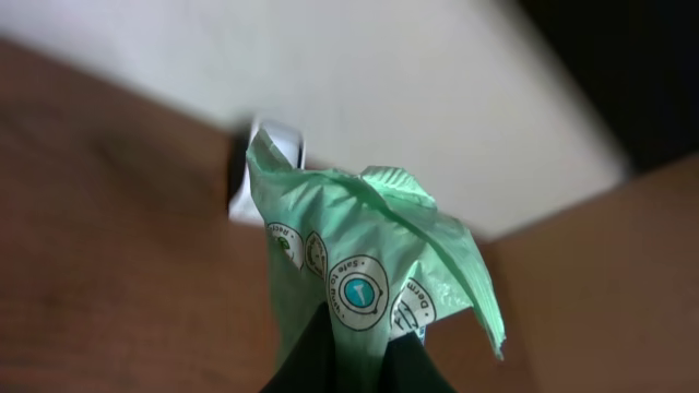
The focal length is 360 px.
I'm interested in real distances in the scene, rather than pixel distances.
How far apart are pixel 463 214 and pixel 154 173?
2.326 ft

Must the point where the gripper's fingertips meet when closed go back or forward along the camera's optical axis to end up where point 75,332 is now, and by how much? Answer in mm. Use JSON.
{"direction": "forward", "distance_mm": 221}

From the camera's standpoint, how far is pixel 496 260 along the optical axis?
3.315ft

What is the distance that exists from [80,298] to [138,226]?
0.089 m

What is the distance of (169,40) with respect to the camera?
40.9cm

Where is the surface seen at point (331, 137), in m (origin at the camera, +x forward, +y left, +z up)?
(0.588, 0.034, 0.100)

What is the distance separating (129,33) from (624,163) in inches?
36.36

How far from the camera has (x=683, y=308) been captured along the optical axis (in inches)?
27.36

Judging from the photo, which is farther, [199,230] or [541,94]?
[541,94]

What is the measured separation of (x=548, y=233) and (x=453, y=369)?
47.7 centimetres

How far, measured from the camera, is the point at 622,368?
2.458 ft

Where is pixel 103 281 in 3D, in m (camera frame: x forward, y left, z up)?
(0.346, 0.245, -0.082)

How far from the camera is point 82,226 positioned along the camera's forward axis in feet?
1.158

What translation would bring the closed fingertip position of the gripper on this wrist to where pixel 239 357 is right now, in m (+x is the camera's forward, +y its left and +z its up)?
(0.311, 0.128, -0.151)

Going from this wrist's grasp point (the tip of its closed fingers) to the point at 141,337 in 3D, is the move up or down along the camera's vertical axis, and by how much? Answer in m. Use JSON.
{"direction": "down", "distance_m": 0.106}

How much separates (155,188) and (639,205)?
950 millimetres

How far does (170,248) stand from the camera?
0.405 meters

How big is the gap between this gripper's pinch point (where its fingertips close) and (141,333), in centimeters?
34.5

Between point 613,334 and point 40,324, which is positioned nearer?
point 40,324

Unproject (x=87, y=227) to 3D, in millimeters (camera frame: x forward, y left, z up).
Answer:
(357, 268, -31)

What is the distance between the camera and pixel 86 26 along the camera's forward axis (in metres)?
0.383

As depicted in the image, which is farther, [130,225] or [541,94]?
[541,94]

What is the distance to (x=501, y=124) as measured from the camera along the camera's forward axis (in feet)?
1.987

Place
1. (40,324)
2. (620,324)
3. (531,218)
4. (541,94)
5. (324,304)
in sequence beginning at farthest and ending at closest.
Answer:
(531,218)
(620,324)
(541,94)
(40,324)
(324,304)

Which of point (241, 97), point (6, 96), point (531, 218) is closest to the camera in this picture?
point (6, 96)

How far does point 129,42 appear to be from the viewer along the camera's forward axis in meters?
0.403
